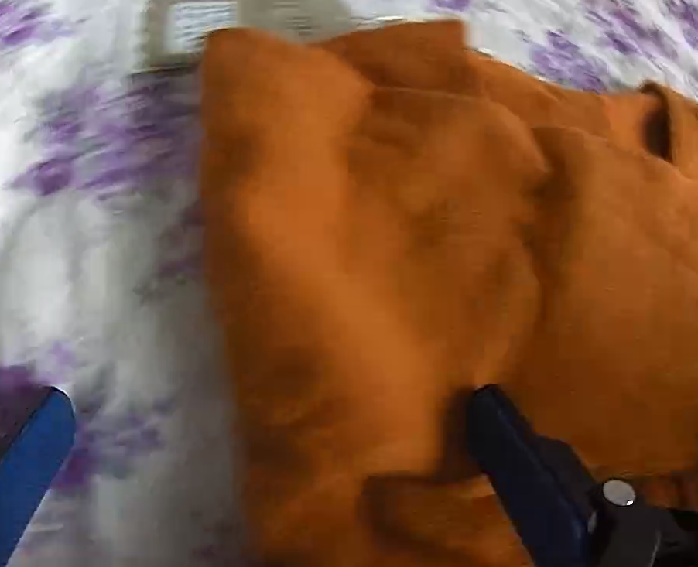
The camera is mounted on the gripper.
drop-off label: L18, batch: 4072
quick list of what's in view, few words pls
orange cloth item, floral fabric, gripper jaws, flat item with pale label

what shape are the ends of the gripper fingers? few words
long, narrow, blunt-tipped

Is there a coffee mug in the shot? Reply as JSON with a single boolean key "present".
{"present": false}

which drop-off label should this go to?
It should go to drop-off label L18.

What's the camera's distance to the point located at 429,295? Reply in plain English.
It's about 11.4 cm away.

